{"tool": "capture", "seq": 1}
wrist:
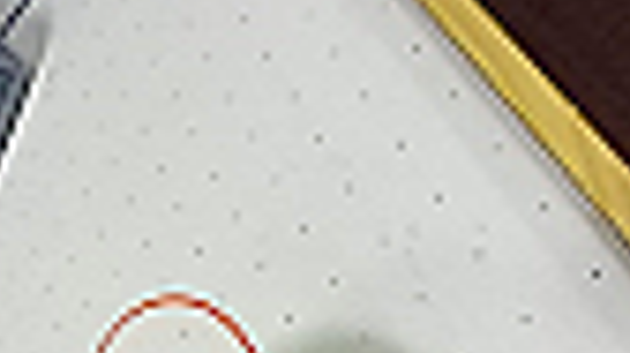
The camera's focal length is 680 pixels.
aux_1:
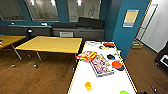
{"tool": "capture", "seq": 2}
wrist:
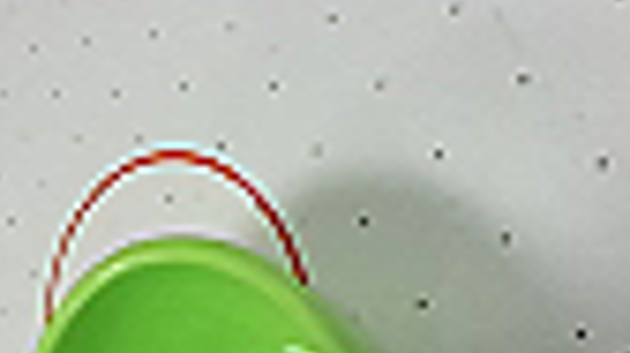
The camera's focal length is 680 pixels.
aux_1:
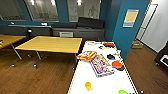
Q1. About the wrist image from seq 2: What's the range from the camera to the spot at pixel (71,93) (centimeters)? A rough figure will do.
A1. The depth is 25 cm.

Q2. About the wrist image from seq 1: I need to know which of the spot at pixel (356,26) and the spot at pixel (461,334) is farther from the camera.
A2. Probably the spot at pixel (356,26).

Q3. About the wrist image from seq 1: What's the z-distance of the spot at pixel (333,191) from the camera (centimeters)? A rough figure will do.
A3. 26 cm, roughly.

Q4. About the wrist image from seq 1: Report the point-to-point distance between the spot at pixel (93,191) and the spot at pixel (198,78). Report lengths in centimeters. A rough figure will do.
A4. The distance is about 9 cm.

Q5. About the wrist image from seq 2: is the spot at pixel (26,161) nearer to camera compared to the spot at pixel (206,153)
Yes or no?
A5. no

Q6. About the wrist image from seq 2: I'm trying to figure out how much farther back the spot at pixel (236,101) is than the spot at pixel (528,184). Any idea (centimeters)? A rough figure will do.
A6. The gap is 5 cm.

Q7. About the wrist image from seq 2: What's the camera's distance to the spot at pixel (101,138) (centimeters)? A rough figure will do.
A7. Depth: 24 cm.

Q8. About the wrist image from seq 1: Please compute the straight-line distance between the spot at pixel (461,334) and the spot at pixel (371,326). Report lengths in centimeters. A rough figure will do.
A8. Approximately 3 cm.

